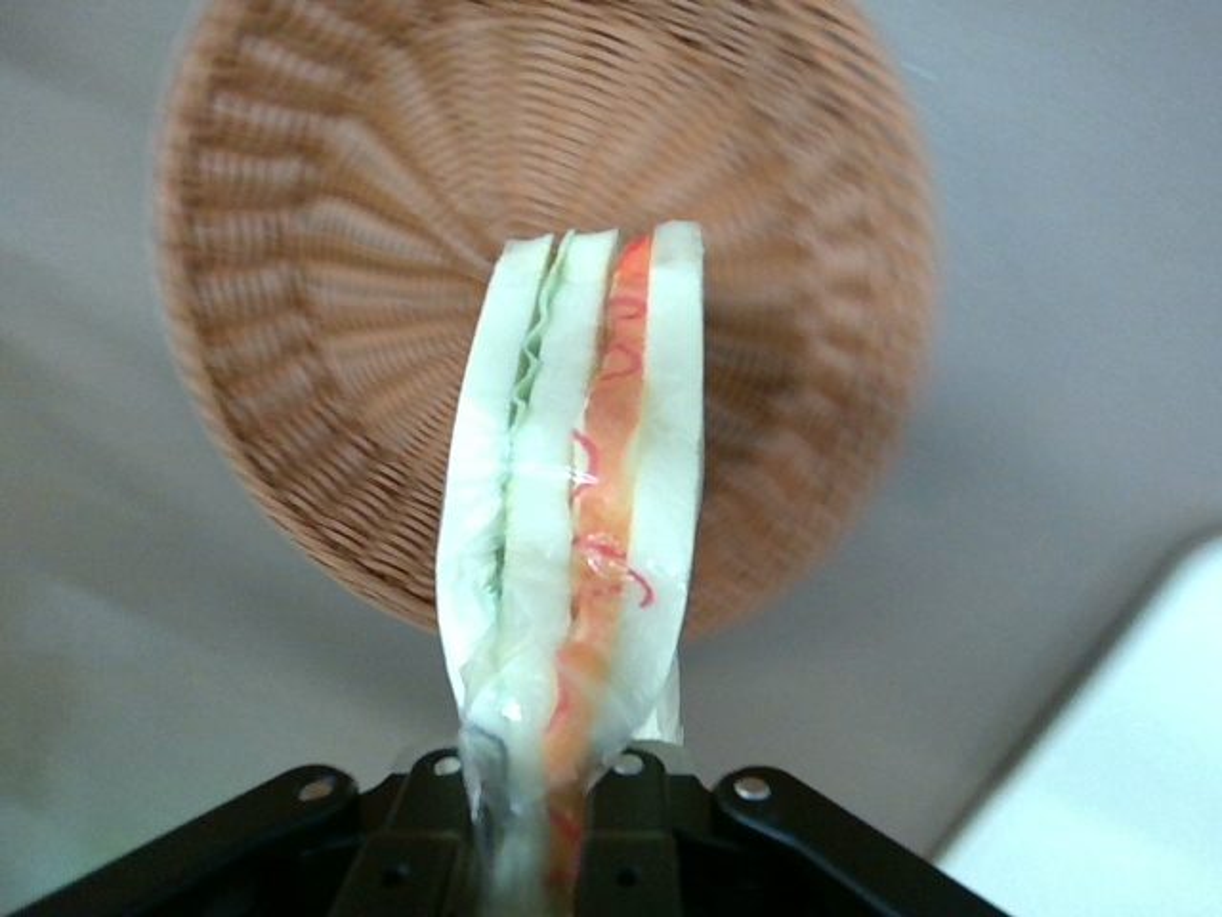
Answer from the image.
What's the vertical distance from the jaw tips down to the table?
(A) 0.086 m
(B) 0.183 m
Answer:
(B)
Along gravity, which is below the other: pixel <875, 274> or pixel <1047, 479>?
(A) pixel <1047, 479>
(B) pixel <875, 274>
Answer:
(A)
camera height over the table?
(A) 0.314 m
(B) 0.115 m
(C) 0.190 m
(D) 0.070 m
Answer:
(A)
